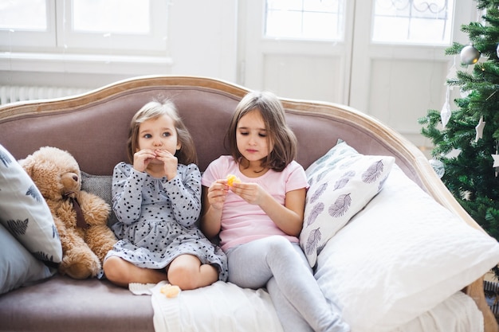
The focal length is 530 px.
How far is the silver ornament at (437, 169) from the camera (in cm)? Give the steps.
Endpoints: (429, 159), (441, 178)
True size ≈ 9.1 cm
Size in pixels = √((441 − 429)² + (178 − 159)²) = 22 px
Distance = focal length × true size ÷ size in pixels = 530 × 9.1 ÷ 22 = 219.2 cm
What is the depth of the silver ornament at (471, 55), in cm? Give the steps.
Endpoints: (459, 55), (480, 55)
True size ≈ 7.6 cm
Size in pixels = 480 − 459 = 21 px
Distance = focal length × true size ÷ size in pixels = 530 × 7.6 ÷ 21 = 191.8 cm
